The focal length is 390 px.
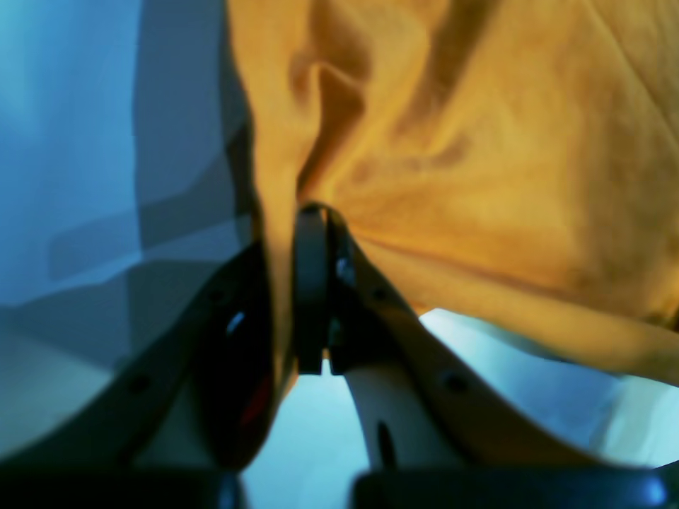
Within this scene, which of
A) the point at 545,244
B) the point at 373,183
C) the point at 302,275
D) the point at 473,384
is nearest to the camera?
the point at 473,384

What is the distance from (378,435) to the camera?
0.09m

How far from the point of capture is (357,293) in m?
0.09

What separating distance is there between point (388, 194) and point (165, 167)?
7.6cm

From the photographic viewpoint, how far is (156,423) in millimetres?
54

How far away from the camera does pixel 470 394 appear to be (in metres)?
0.06

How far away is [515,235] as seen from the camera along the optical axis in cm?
18.3

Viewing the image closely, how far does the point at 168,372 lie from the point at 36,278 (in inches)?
2.74

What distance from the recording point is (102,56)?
0.10 meters

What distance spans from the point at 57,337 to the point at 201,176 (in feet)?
0.21

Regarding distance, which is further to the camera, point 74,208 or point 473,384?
point 74,208

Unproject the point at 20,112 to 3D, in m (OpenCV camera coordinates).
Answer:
(-0.081, -0.036, 0.090)

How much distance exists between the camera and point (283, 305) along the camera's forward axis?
0.10 metres

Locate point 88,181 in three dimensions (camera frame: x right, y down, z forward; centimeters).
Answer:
(-7.0, -2.1, 10.1)

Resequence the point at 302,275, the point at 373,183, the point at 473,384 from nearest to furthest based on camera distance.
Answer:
the point at 473,384 → the point at 302,275 → the point at 373,183

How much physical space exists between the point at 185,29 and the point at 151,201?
0.163ft

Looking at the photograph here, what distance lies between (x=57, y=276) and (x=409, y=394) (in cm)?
10.2

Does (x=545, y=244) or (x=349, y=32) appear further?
(x=545, y=244)

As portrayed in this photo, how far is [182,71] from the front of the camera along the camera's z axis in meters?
0.11

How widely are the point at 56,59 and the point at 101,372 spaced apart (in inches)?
3.59

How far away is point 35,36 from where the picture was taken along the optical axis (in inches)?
3.44

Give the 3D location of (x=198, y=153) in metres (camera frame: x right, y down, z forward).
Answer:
(-0.044, -0.031, 0.115)
